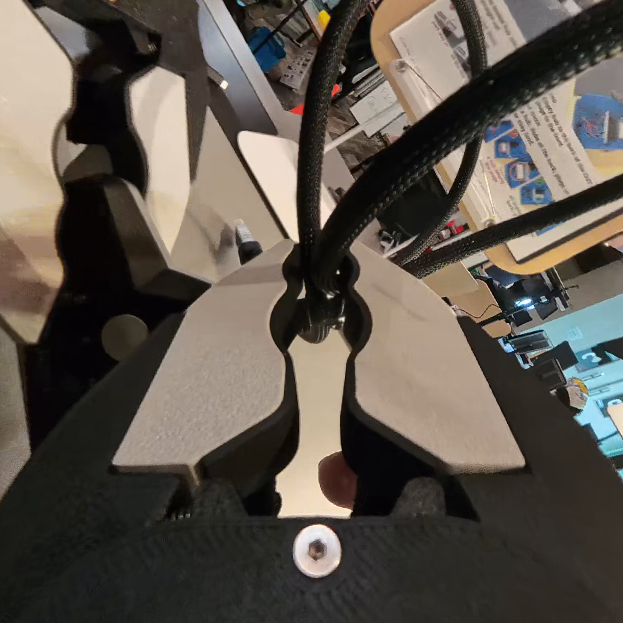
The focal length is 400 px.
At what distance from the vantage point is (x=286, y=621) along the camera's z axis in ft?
0.16

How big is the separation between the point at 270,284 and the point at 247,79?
1.528 ft

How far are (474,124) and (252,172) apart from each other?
340 mm

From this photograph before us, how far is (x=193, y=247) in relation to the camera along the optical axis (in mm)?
270

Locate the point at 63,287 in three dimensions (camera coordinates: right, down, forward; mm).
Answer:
(-74, -8, 124)

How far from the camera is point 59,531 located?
0.06 metres

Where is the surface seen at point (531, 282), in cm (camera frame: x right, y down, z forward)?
(84.9, -12.1, 150.6)

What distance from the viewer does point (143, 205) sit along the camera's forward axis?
0.13 metres

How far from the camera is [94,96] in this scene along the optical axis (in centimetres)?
13.6

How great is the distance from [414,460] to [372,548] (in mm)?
17

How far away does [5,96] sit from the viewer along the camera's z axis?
0.320 ft

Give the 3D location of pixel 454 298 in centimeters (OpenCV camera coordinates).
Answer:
(77.3, -8.2, 213.1)

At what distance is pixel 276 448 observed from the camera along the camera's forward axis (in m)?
0.07

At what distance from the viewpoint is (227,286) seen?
105 millimetres

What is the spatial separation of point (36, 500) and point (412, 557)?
54 millimetres

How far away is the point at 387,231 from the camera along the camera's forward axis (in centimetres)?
219.1
